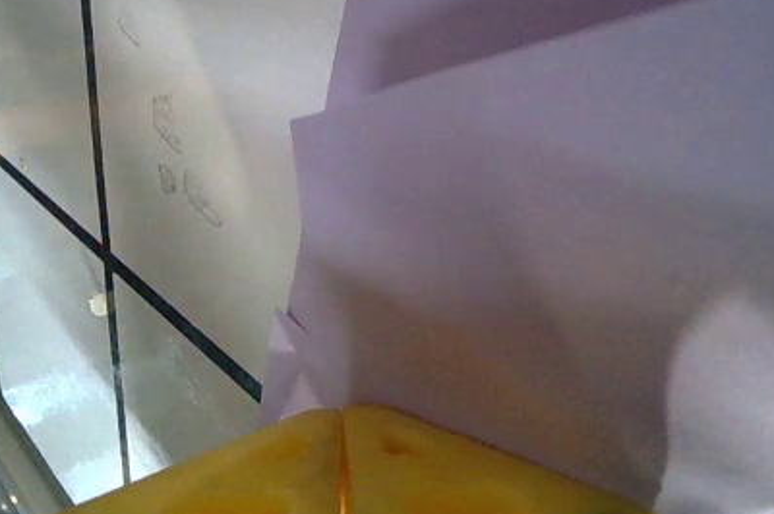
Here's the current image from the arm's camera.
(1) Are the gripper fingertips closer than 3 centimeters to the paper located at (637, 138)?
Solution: No
